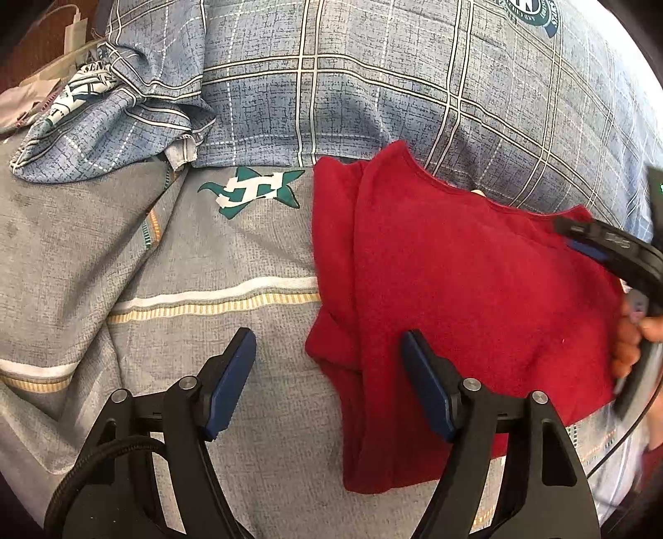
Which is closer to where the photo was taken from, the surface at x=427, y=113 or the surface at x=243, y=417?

The surface at x=243, y=417, I think.

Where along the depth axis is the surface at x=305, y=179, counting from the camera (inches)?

It's roughly 8.8 inches from the lens.

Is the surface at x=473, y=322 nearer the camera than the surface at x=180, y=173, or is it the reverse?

The surface at x=473, y=322, by the look of it.

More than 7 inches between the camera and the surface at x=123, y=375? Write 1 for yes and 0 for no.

0

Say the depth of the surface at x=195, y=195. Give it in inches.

Close to 8.1 inches.

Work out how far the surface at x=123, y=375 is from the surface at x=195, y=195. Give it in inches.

6.5 inches or so.

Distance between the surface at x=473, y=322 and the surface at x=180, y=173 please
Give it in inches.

Estimated: 11.1 inches.

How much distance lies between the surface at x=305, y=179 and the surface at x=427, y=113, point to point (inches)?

I get 5.5 inches.

